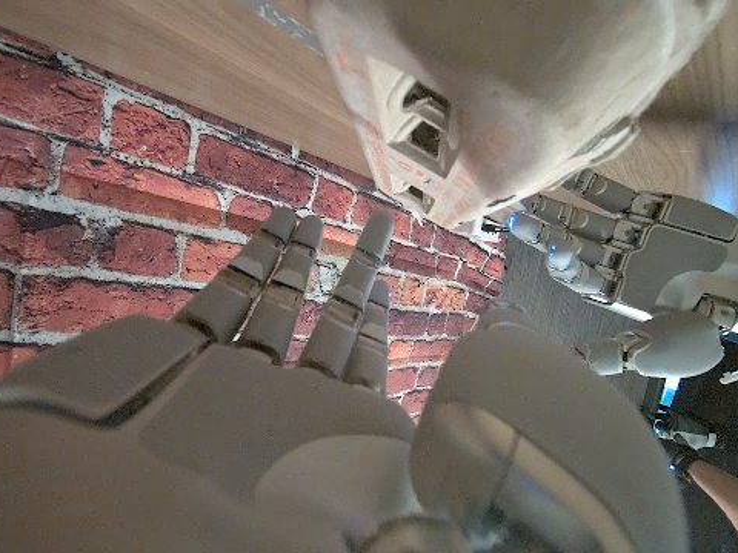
<question>distance camera the spot at <223, 221></question>
<answer>About 49.5cm.</answer>
<question>distance camera the spot at <623, 248></question>
<answer>About 27.0cm.</answer>
<question>distance camera the spot at <219, 264></question>
<answer>About 49.6cm.</answer>
<question>distance camera the spot at <306, 175></question>
<answer>About 57.1cm.</answer>
<question>distance camera the spot at <422, 303></question>
<answer>About 86.9cm.</answer>
<question>distance camera the spot at <718, 123></question>
<answer>About 26.9cm.</answer>
